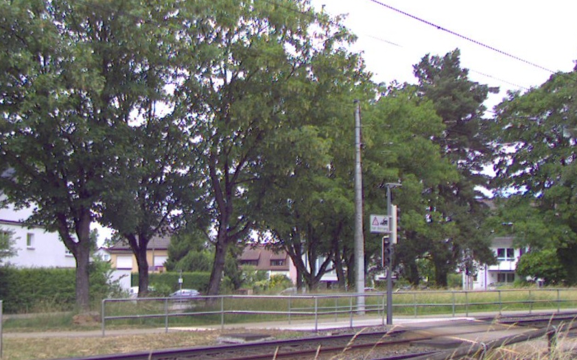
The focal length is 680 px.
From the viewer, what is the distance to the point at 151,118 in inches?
851

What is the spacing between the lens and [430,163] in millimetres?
43199

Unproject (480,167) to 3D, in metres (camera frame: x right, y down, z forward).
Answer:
(15.56, -0.82, 61.09)

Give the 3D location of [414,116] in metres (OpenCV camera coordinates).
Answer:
(6.98, -3.37, 41.83)

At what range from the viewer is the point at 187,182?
29516 millimetres

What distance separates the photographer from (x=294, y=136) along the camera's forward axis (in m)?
25.5

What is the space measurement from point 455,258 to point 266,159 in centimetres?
2373

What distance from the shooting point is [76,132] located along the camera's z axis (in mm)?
18915

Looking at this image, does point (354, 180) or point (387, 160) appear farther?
point (387, 160)

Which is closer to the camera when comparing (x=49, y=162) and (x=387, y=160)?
(x=49, y=162)

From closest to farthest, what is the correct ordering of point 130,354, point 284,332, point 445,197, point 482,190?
point 130,354 < point 284,332 < point 445,197 < point 482,190

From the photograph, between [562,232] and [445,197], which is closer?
[445,197]

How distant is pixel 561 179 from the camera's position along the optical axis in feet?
190

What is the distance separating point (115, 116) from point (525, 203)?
119 ft

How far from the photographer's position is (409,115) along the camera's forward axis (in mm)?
42753

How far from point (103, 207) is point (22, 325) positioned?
510 centimetres

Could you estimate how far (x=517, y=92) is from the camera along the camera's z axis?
177 ft

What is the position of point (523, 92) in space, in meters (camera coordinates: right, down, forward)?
(16.42, -5.86, 53.99)

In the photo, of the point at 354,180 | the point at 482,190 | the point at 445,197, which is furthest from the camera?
the point at 482,190

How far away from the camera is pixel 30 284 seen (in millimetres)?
38703

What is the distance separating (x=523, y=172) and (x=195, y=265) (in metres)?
33.6

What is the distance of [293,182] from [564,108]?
38.7m

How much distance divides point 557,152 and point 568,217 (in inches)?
183
